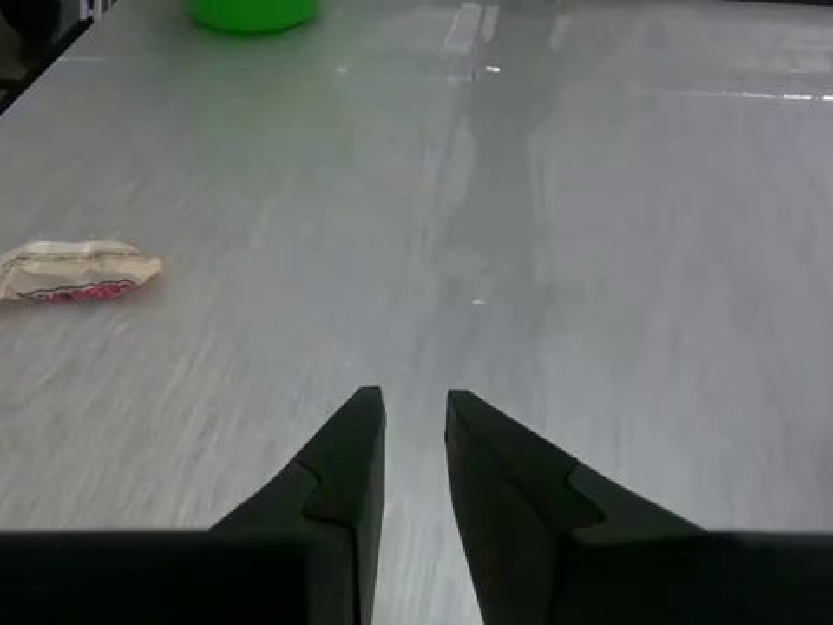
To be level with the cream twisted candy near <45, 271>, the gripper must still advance 148 millimetres.
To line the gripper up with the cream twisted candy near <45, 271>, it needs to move 155 millimetres left.
